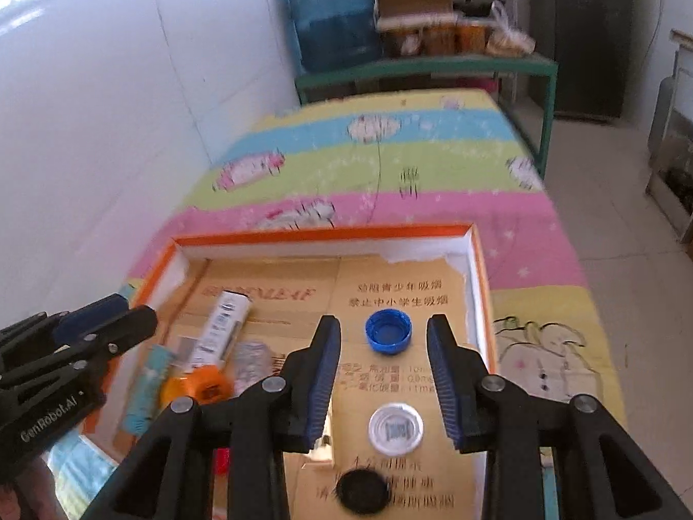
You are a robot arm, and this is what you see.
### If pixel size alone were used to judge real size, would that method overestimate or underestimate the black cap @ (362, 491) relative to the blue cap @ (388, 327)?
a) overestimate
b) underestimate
a

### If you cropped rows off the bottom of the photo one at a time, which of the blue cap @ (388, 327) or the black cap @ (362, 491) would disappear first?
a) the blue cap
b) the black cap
b

